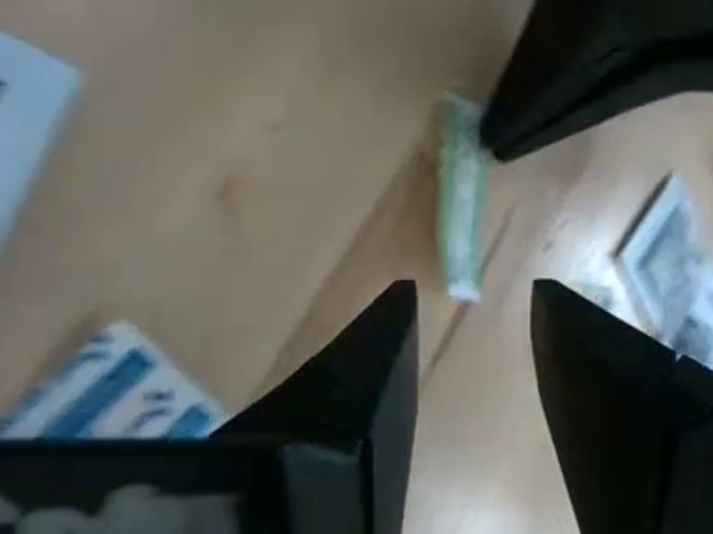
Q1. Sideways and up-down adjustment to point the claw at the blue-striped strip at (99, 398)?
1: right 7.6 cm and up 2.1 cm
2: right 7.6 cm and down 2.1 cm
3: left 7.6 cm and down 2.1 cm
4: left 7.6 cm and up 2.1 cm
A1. 3

